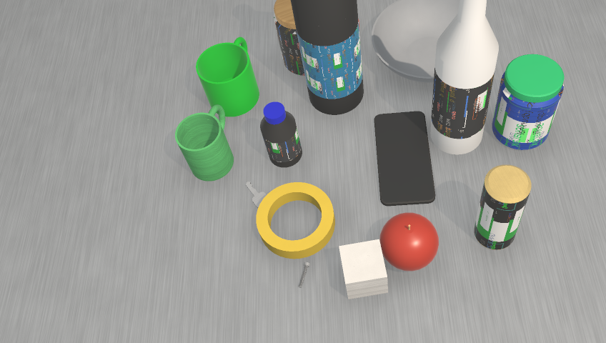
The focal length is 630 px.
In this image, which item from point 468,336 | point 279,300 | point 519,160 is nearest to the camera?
point 468,336

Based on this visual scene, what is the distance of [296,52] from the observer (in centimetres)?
99.3

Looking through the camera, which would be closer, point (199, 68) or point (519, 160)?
point (519, 160)

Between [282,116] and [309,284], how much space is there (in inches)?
9.14

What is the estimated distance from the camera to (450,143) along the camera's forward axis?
35.73 inches

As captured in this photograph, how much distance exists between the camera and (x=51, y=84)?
3.639 feet

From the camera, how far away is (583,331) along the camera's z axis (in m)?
0.769

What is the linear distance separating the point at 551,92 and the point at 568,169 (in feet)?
0.447

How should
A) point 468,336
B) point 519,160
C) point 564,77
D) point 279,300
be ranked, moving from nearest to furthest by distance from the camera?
point 468,336 < point 279,300 < point 519,160 < point 564,77

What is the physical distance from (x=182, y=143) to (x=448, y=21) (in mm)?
479

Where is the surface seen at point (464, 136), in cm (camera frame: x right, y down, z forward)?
(22.6, -4.9, 88.8)

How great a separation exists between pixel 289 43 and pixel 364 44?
15.1cm

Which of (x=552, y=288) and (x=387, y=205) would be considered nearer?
(x=552, y=288)

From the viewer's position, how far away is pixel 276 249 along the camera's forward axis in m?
0.860

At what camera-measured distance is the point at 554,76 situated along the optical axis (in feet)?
2.706

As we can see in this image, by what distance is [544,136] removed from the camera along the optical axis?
89.6 centimetres

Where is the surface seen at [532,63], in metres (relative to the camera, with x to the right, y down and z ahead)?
(0.304, -0.143, 0.840)

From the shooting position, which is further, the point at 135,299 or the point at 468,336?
the point at 135,299

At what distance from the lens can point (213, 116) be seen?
91.7 cm

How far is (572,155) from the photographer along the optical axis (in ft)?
2.954

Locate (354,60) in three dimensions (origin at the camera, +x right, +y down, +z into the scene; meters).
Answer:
(0.073, -0.160, 0.910)

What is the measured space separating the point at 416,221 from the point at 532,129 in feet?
0.715

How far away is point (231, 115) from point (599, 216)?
55.9 cm
